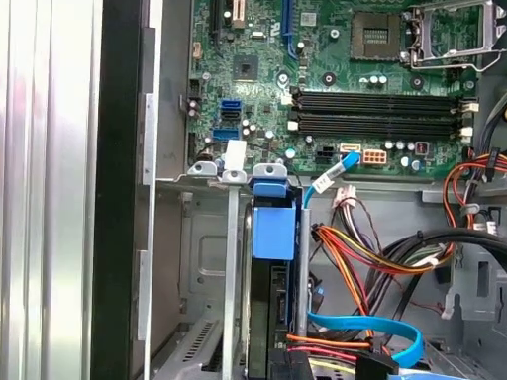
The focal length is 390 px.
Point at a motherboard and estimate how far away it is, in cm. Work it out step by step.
Pixel: (302, 73)
Edge pixels: (190, 70), (477, 75)
Apparent size = √((477 − 190)² + (75 − 70)²) = 287 px
Physical size ≈ 24.9 cm
Depth = focal length × physical size / apparent size = 390 × 24.9 / 287 = 33.8 cm
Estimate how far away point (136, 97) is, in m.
0.186
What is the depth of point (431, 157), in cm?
33.7
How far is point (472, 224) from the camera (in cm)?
31.3
